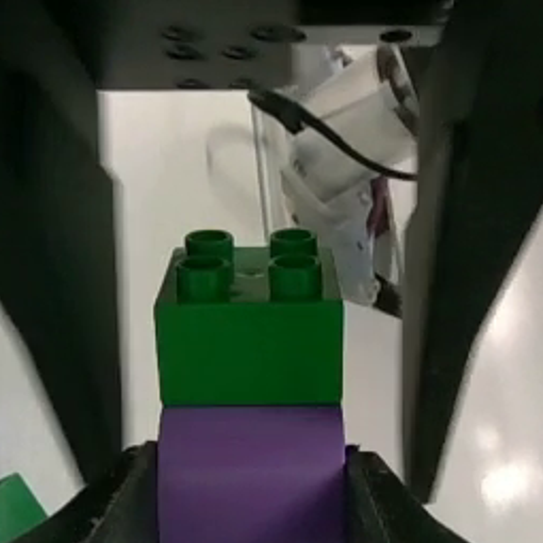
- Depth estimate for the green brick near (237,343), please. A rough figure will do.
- 14 cm.
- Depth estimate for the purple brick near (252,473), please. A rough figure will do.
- 14 cm.
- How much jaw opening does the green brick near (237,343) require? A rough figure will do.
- Looks like 3 cm.
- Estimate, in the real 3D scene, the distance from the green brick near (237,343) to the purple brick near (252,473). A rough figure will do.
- My estimate is 2 cm.
